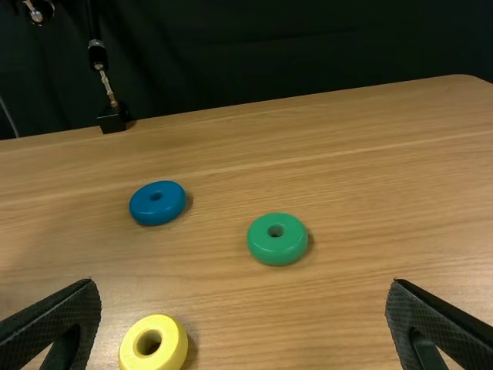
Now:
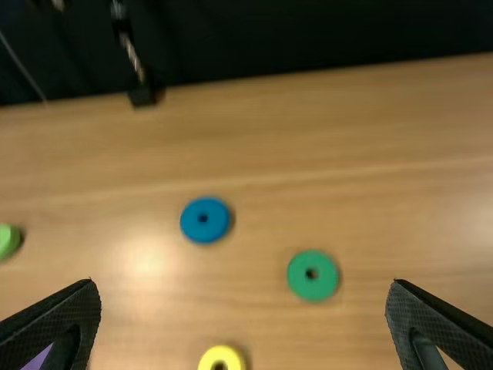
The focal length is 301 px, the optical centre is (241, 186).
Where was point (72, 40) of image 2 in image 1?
[54, 84]
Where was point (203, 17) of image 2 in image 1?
[176, 61]
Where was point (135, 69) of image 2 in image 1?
[108, 94]
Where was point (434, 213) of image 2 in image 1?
[406, 179]
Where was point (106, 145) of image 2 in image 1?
[68, 159]
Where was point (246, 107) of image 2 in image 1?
[213, 123]
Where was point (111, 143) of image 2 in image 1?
[73, 157]
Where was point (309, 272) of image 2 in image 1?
[271, 230]
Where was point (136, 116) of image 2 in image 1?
[103, 136]
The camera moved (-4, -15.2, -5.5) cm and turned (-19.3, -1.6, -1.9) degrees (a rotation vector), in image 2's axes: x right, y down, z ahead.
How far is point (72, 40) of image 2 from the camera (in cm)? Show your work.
Same point in image 1: (54, 84)
Lens distortion: small
Corrected for the turn = (54, 84) rotated by (19.3, 1.6, 1.9) degrees = (35, -54)
Disparity in y = -54 - 40 = -94 px
Pixels from centre = -54 - 186 = -240 px
Depth = (focal length * move down - pixels from centre * move ahead) / disparity = (301 * (-15.2) - (-240) * (-5.5)) / (-94) = (-4575.2 - 1320) / (-94) = -5895.2 / (-94) = 62.7 cm
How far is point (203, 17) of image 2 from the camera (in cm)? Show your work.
Same point in image 1: (176, 61)
Lens distortion: small
Corrected for the turn = (176, 61) rotated by (19.3, 1.6, 1.9) degrees = (177, -85)
Disparity in y = -85 - 17 = -102 px
Pixels from centre = -85 - 186 = -271 px
Depth = (focal length * move down - pixels from centre * move ahead) / disparity = (301 * (-15.2) - (-271) * (-5.5)) / (-102) = (-4575.2 - 1490.5) / (-102) = -6065.7 / (-102) = 59.5 cm
